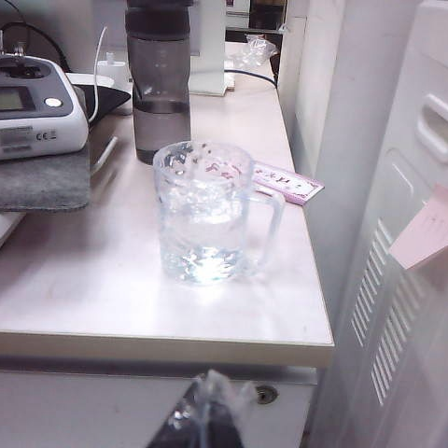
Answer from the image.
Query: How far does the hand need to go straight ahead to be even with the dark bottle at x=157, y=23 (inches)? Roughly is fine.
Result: 17 inches
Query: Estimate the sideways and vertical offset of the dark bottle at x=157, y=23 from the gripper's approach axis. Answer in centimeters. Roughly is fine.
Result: left: 9 centimeters, up: 5 centimeters
